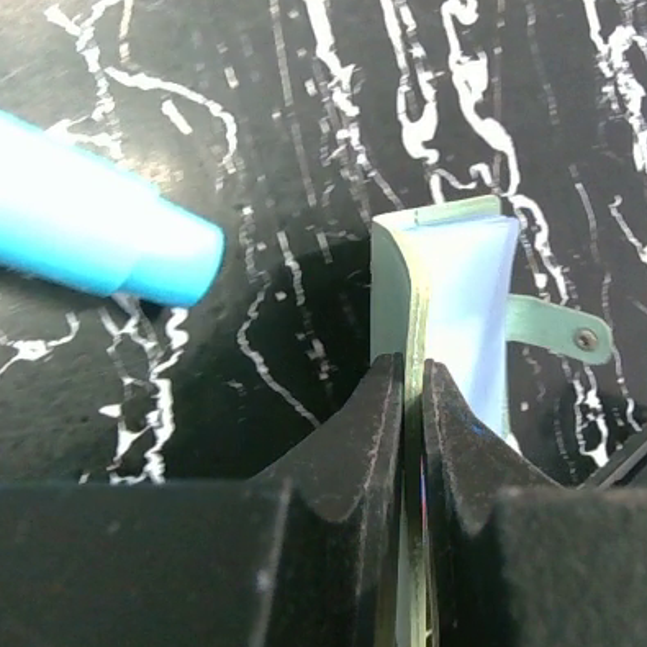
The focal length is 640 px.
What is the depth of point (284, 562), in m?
0.040
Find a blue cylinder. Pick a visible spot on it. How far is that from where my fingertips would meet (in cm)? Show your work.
Where the fingertips would meet: at (412, 377), depth ≈ 14.9 cm
Blue cylinder: at (9, 195), depth ≈ 13.5 cm
Forward = object depth - fingertip depth = 13.5 - 14.9 = -1.4 cm
Right of the fingertips ≈ -8.5 cm
Down from the fingertips ≈ -4.0 cm
Distance = sqrt(forward^2 + right^2 + down^2) = sqrt((-1.4)^2 + (-8.5)^2 + (-4.0)^2) = 9.5 cm
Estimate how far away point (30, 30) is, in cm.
16.7
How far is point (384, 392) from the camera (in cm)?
11.7
